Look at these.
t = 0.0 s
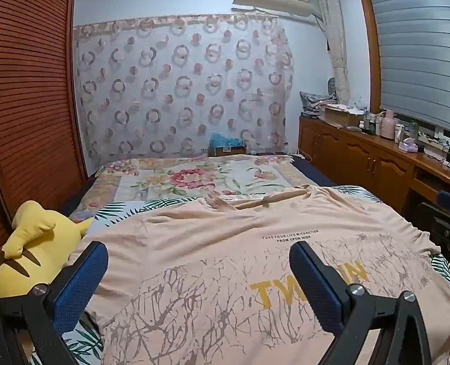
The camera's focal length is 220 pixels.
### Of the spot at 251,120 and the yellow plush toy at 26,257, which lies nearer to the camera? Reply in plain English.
Looks like the yellow plush toy at 26,257.

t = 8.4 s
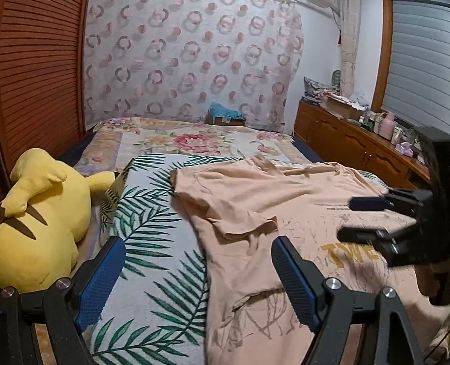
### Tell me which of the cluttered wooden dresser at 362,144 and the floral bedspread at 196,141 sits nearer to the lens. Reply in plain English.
The floral bedspread sits closer.

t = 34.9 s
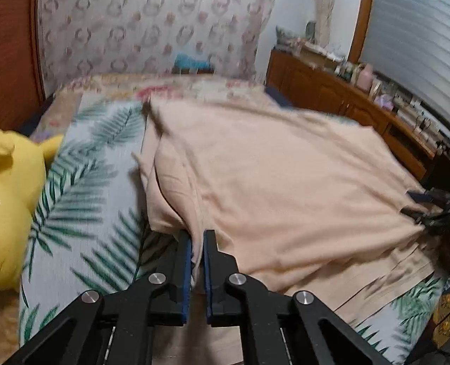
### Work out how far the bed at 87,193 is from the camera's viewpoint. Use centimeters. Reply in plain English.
Roughly 17 centimetres from the viewpoint.

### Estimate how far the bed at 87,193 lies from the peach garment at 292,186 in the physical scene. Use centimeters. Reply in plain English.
Around 21 centimetres, point to point.

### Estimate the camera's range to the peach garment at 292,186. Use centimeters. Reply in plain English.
About 22 centimetres.

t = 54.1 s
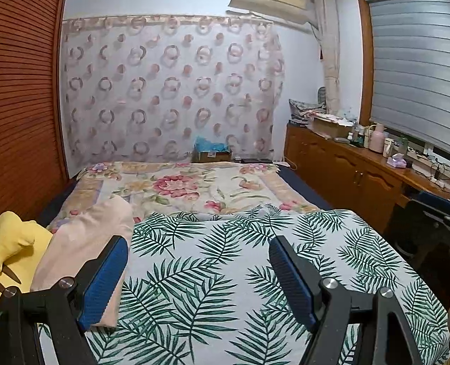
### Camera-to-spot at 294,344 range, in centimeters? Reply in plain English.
It's 20 centimetres away.

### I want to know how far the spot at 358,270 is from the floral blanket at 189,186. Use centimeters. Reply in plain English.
I get 97 centimetres.

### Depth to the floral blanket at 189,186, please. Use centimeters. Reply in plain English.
I'd say 118 centimetres.

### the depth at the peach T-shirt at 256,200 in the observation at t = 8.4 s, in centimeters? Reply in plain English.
About 32 centimetres.

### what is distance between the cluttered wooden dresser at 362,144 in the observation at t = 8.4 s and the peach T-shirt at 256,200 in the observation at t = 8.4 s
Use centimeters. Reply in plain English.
~162 centimetres

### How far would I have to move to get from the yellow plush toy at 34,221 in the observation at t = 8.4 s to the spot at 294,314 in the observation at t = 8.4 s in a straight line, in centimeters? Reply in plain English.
I'd say 46 centimetres.

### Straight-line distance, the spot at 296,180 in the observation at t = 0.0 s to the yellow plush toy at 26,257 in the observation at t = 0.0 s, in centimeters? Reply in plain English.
I get 129 centimetres.

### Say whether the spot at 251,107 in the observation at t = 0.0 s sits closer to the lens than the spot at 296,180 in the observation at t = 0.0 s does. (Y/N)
N

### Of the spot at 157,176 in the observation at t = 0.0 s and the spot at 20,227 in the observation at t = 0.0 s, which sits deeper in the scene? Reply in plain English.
That would be the spot at 157,176 in the observation at t = 0.0 s.

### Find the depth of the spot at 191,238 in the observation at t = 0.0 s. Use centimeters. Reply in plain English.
It's about 33 centimetres away.

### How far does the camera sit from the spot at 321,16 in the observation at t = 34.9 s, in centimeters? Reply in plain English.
Roughly 154 centimetres from the viewpoint.

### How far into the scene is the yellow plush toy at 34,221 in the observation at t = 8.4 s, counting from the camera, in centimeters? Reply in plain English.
30 centimetres from the camera.

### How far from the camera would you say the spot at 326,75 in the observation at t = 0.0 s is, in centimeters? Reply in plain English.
About 216 centimetres from the camera.

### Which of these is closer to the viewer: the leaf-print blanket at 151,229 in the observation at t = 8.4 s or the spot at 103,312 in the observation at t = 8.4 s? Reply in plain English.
The closer one is the spot at 103,312 in the observation at t = 8.4 s.

